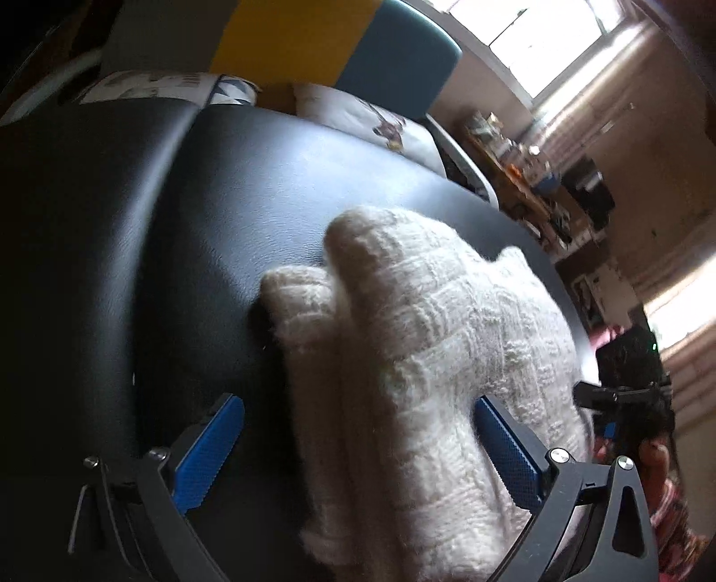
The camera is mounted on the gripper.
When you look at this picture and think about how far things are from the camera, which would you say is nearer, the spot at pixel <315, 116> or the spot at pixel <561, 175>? The spot at pixel <315, 116>.
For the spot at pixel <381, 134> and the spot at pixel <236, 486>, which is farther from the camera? The spot at pixel <381, 134>.
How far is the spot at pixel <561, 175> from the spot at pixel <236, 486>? 233.0 cm.
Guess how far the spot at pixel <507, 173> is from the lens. 95.4 cm.
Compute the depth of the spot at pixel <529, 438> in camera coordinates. 7.6 cm.
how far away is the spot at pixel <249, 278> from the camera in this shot 17.4 cm.
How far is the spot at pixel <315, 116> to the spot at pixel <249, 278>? 58.4 cm.
